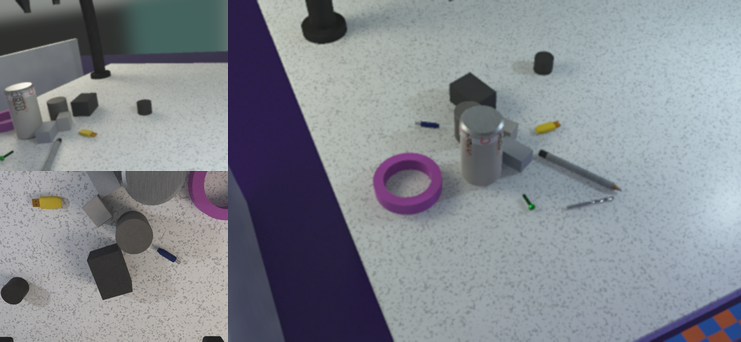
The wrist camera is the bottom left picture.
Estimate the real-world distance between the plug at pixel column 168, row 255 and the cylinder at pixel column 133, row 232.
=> 9.0 cm
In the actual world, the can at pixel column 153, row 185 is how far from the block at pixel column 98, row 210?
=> 11.6 cm
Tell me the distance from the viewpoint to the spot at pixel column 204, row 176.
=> 34.3 cm
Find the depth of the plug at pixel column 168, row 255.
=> 39.9 cm
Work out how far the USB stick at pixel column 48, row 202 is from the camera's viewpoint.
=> 37.5 cm
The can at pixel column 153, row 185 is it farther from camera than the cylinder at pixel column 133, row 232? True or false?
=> false
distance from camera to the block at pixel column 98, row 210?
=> 35.2 cm
